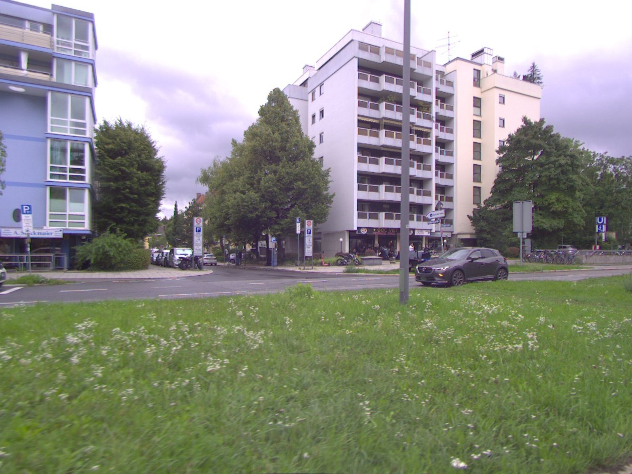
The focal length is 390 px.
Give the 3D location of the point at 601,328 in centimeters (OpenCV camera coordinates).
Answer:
(418, 128, 586)

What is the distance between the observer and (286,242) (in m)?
51.0

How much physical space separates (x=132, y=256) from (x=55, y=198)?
18.6 ft

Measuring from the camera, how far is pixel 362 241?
47.2 m

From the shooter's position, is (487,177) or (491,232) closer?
(491,232)

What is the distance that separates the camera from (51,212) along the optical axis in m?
22.8

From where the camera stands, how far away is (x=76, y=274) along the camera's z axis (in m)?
19.0

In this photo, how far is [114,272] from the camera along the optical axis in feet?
66.8

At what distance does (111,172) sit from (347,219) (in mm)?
23231

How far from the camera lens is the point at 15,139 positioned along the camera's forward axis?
23108 millimetres

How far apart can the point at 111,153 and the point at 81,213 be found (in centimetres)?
443

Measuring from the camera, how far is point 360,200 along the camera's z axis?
43.0 meters

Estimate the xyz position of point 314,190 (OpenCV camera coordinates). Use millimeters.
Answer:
(-188, -4254, 37203)

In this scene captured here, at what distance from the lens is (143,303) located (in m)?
7.84

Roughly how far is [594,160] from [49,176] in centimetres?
6035

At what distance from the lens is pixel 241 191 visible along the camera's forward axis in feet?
126

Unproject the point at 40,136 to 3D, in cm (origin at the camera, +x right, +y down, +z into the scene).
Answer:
(-1728, -604, 2376)

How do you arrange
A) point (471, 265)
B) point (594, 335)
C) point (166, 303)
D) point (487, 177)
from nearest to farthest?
point (594, 335) → point (166, 303) → point (471, 265) → point (487, 177)

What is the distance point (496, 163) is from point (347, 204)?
23202mm

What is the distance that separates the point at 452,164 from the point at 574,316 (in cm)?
4720

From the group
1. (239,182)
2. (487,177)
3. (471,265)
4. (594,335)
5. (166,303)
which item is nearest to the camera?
(594,335)
